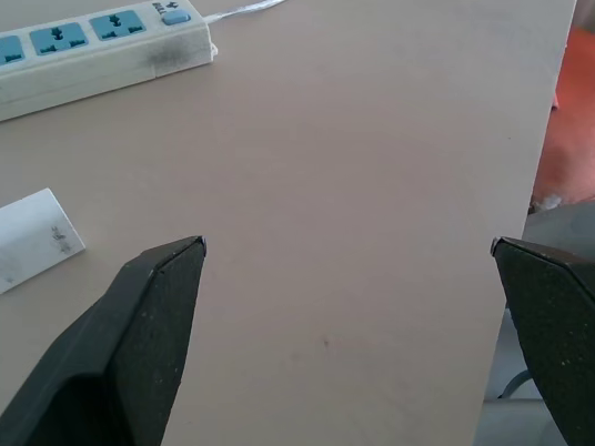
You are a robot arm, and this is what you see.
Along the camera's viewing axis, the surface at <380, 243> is 257 mm out.
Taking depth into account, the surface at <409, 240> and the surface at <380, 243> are 18 mm apart.
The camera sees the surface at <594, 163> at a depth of 847 mm.
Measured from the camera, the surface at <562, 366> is 76 mm away.
